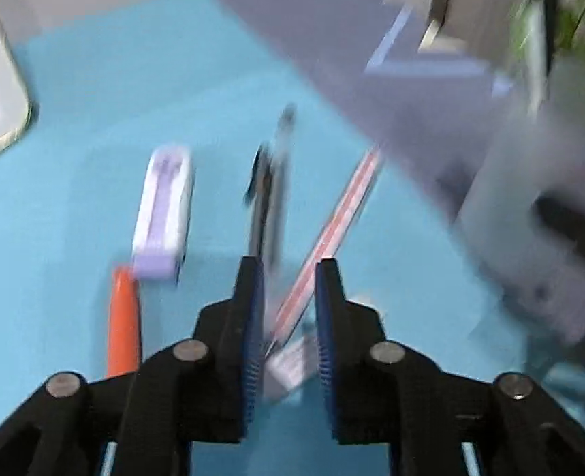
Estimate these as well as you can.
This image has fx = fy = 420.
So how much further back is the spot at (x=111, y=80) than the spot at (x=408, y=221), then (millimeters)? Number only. 58
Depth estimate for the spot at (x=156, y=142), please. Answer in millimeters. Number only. 237
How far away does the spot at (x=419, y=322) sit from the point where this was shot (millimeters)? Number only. 183
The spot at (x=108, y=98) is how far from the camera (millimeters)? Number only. 259
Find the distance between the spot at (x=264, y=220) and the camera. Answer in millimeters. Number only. 210
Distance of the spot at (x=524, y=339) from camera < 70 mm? No.
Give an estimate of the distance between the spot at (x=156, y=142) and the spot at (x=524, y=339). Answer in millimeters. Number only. 229
